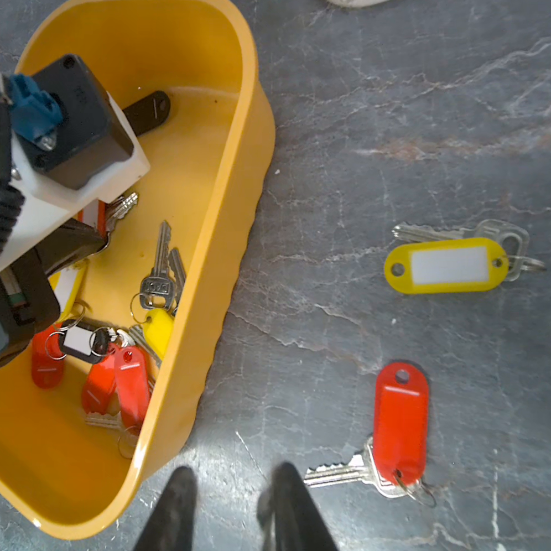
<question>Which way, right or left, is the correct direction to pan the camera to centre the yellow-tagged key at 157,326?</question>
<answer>left</answer>
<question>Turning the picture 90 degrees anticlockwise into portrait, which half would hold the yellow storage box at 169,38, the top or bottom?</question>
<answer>bottom</answer>
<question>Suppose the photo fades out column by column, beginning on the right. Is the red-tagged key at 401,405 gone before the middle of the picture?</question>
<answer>yes</answer>
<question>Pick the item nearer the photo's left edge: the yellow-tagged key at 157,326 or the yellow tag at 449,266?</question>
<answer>the yellow-tagged key</answer>
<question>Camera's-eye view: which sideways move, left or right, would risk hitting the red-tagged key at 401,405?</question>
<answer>right</answer>
